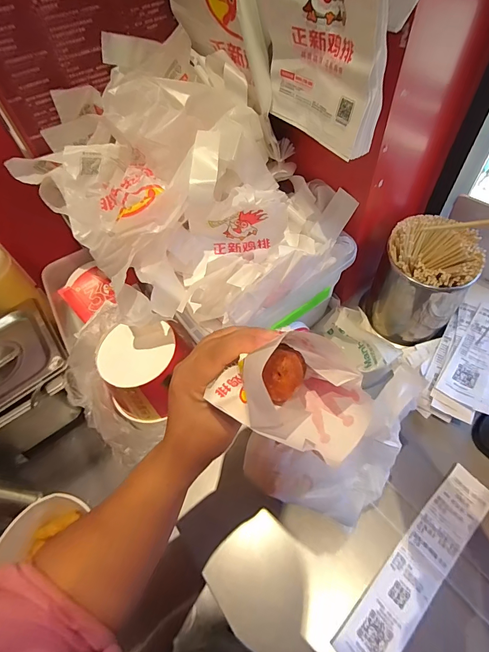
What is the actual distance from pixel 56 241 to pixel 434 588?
743 mm

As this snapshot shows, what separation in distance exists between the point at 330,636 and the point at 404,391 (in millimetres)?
286

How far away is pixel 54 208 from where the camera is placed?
51.2 centimetres

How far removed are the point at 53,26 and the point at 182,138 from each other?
0.656ft

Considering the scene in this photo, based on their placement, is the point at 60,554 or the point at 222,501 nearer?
the point at 60,554

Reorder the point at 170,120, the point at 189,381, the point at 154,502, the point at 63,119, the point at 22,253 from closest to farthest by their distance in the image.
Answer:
the point at 189,381
the point at 154,502
the point at 170,120
the point at 63,119
the point at 22,253

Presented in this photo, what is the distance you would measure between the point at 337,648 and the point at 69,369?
0.452 metres

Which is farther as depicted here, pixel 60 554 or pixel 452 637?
pixel 452 637

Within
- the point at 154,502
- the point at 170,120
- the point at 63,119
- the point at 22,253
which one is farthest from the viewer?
the point at 22,253

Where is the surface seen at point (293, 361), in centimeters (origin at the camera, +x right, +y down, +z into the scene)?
(2.9, 1.9, 21.2)

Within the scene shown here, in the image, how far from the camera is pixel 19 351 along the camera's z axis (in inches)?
22.00

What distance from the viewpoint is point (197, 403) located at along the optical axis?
28.0 cm

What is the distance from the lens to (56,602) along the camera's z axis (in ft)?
0.997

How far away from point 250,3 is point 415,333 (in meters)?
0.501

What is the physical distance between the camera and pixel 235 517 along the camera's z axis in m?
0.513

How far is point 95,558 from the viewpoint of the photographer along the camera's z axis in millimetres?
312

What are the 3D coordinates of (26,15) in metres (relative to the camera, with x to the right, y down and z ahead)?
(-0.252, -0.361, 0.386)

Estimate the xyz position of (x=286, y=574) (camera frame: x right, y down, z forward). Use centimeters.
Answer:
(5.2, 29.3, 47.4)

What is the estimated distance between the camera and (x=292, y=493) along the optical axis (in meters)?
0.422

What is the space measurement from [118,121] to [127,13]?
0.154m

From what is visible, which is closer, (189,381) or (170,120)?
(189,381)

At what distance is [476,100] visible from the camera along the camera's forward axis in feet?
1.411

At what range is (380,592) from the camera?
1.475 feet
